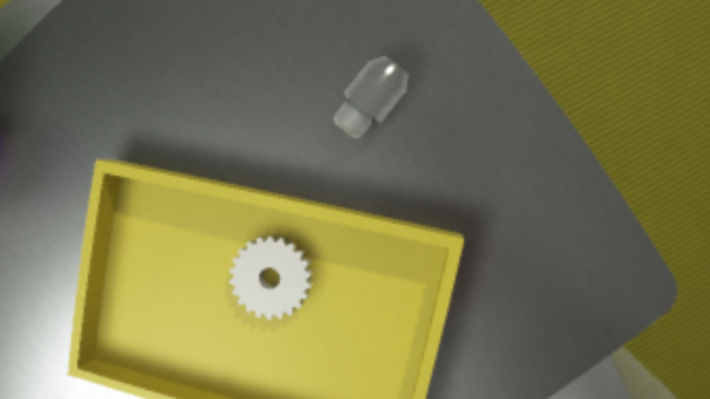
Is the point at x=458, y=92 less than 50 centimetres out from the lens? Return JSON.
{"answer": true}

